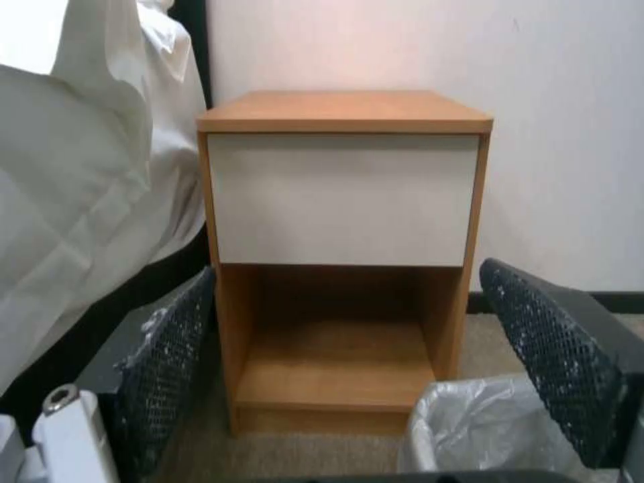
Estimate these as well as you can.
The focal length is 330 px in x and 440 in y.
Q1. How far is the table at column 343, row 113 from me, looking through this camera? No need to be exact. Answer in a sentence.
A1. The range from the camera to the table at column 343, row 113 is 46 cm.

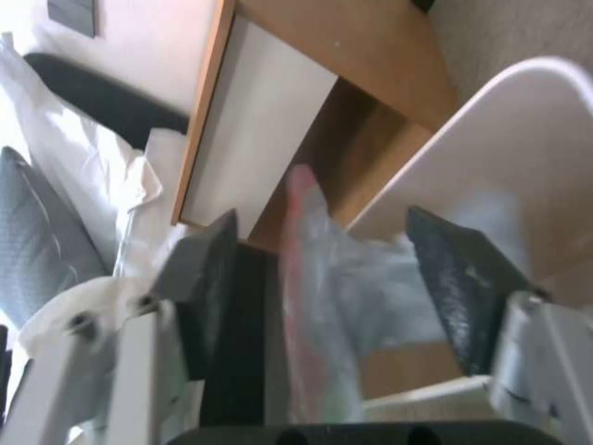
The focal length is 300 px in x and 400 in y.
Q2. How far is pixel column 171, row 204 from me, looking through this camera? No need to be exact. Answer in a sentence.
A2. The range from the camera to pixel column 171, row 204 is 72 cm.

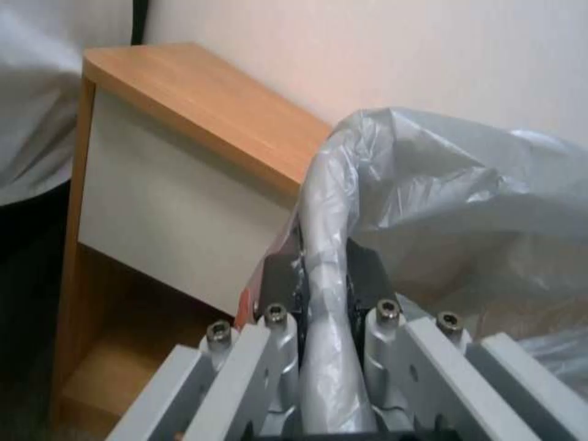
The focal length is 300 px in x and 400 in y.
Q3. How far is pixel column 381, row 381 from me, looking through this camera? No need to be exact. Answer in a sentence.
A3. The range from the camera to pixel column 381, row 381 is 10 cm.

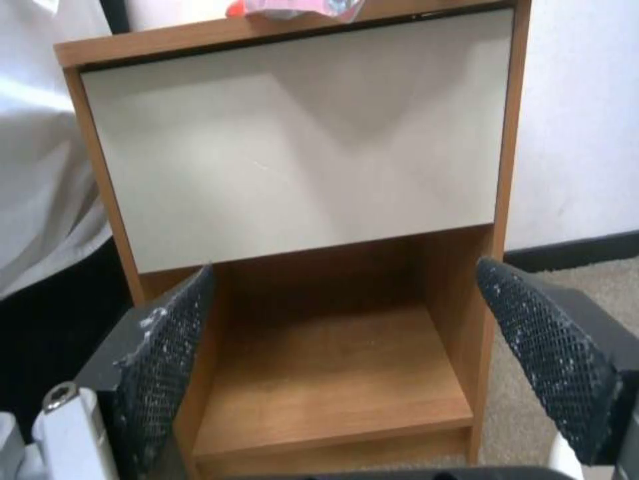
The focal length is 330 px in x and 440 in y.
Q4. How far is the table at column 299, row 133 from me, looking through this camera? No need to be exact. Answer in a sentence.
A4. The range from the camera to the table at column 299, row 133 is 30 cm.

